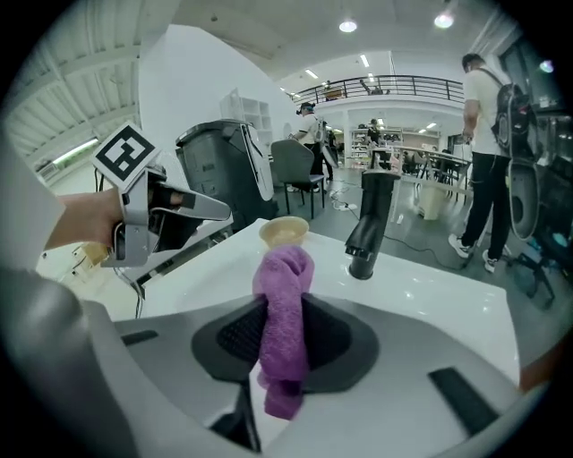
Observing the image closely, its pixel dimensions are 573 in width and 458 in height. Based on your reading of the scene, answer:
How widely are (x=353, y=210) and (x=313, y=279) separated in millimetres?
1401

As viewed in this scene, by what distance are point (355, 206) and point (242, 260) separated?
1531 mm

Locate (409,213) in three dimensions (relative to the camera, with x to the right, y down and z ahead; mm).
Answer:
(1372, -142, 1198)

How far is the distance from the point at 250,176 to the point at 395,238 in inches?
51.49

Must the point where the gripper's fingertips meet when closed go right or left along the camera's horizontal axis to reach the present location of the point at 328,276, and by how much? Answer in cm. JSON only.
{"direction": "right", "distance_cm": 8.1}

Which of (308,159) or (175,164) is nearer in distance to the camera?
(175,164)

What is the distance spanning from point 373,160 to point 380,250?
3.171 m

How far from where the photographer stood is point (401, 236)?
0.926m

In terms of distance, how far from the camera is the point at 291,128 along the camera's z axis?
9.604 feet

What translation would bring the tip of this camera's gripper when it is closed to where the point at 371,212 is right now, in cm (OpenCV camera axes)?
(11.5, -7.0, 5.0)

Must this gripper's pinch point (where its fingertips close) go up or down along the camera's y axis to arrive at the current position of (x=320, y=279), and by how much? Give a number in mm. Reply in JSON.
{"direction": "down", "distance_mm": 42}

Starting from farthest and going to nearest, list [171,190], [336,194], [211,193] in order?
[336,194] > [211,193] > [171,190]

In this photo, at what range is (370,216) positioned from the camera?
0.157 m

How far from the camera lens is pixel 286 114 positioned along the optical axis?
8.752ft

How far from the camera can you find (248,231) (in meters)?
0.400

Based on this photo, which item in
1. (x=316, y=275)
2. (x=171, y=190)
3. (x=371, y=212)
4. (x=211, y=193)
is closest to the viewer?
(x=171, y=190)

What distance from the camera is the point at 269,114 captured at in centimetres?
220.8

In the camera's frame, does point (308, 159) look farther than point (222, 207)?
Yes

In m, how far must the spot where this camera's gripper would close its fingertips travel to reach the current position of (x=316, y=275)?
0.146

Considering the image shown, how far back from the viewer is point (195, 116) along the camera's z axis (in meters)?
1.322

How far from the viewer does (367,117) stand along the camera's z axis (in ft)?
10.404

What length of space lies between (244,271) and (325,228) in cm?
102.3

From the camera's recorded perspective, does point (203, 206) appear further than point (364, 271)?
No

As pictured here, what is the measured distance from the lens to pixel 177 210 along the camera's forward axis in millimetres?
136

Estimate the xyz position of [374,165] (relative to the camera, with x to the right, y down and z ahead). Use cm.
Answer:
(230.8, -160.8, 300.5)

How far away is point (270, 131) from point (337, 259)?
9.409ft

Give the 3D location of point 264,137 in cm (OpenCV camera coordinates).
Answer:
(-41.4, -164.9, 222.2)
